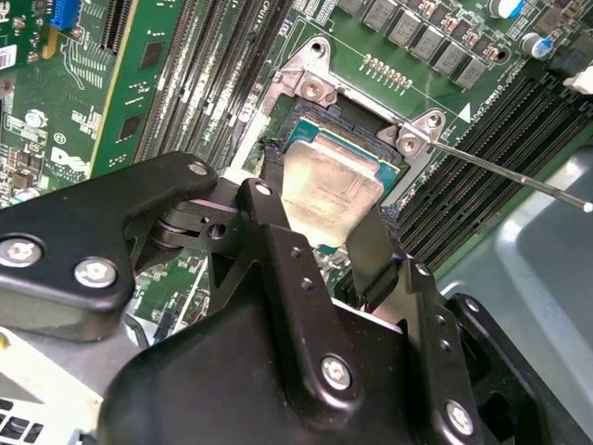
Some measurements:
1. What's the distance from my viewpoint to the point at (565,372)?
Approx. 12.8cm
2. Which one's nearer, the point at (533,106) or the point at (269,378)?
The point at (269,378)
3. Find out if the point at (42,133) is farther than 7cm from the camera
Yes
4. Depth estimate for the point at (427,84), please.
Approx. 14.4cm
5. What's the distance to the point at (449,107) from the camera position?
Approx. 14.8cm
